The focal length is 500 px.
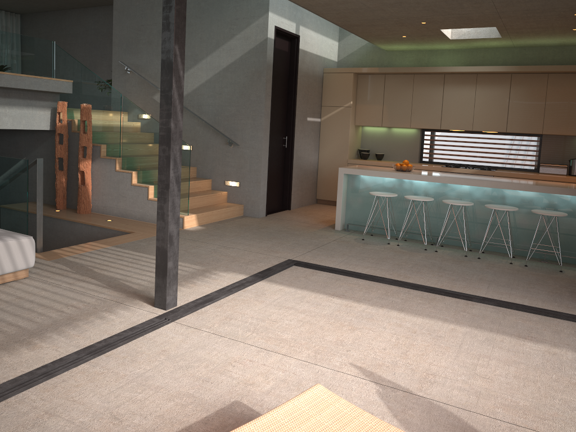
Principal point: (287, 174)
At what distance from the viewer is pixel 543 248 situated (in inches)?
237

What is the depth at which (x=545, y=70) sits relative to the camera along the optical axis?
755 centimetres

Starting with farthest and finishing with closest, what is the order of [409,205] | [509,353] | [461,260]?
[409,205] > [461,260] > [509,353]

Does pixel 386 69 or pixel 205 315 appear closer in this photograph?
pixel 205 315

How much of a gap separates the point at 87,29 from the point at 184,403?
12668mm

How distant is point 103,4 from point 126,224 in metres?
8.07

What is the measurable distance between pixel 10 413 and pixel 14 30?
14.5m

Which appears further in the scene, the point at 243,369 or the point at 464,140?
the point at 464,140

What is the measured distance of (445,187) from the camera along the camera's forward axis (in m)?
6.54

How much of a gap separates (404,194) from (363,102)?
2903mm

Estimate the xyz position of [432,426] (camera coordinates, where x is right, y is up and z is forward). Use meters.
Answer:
(0.72, -1.26, 2.49)

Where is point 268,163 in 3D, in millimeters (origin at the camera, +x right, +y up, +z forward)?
(-315, 163, 7847)

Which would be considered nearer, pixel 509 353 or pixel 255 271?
pixel 509 353

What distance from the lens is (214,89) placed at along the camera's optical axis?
8.04 metres

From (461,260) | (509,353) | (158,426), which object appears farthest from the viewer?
(461,260)

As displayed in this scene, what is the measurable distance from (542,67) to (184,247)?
5.94m

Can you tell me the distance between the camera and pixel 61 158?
25.6 feet

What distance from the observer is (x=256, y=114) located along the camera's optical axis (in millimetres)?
7676

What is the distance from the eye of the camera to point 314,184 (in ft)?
30.9

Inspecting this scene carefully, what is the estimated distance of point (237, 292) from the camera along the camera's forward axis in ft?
14.2

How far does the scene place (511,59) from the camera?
834 centimetres

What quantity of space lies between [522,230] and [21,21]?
14512 mm

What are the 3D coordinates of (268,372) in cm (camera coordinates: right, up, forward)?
(-12, -118, 295)
